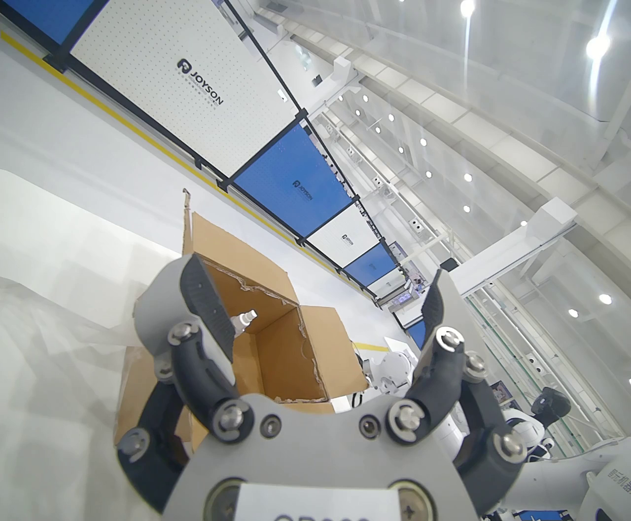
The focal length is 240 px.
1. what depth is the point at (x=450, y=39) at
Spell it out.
four hundred nineteen centimetres
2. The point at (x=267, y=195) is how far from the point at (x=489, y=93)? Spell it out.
five hundred centimetres
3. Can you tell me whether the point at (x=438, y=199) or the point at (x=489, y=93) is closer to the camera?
the point at (x=489, y=93)
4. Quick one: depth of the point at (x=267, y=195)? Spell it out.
two hundred eighty-four centimetres
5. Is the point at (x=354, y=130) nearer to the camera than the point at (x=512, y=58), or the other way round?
the point at (x=512, y=58)
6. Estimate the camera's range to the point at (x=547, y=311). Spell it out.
five hundred sixty-four centimetres
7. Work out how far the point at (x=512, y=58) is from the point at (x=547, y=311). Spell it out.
five hundred seventy-three centimetres
